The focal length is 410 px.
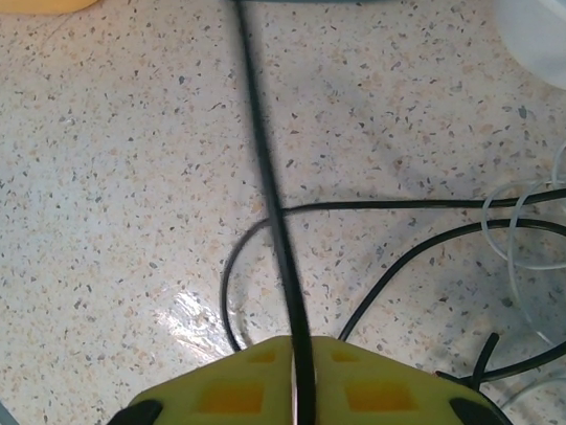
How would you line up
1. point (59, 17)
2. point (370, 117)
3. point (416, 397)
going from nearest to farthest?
1. point (416, 397)
2. point (370, 117)
3. point (59, 17)

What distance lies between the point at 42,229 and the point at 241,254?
0.115m

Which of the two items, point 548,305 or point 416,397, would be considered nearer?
point 416,397

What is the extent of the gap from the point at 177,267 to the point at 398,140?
0.379 ft

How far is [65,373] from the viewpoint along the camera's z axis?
0.207m

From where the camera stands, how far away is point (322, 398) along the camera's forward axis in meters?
0.064

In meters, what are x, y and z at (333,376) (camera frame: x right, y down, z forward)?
(0.009, 0.028, 0.071)

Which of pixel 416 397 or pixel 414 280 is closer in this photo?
pixel 416 397

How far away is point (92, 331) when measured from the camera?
0.673ft

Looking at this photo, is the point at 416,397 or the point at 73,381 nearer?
the point at 416,397

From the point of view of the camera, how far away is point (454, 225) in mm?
160

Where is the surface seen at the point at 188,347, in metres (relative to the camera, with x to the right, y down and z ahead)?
(-0.043, 0.061, 0.189)

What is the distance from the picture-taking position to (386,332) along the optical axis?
0.538 feet

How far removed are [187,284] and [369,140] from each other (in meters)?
0.105

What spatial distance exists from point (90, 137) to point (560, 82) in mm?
214

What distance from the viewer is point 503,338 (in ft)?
0.496

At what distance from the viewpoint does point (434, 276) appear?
0.527ft

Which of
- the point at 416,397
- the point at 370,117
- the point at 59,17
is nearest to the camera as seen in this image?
the point at 416,397

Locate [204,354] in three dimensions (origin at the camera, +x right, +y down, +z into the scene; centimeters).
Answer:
(-3.5, 6.4, 18.6)

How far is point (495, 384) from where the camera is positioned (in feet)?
0.494

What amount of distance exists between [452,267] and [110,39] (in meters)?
0.206

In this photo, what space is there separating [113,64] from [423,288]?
0.625 ft

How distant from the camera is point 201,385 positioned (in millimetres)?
70
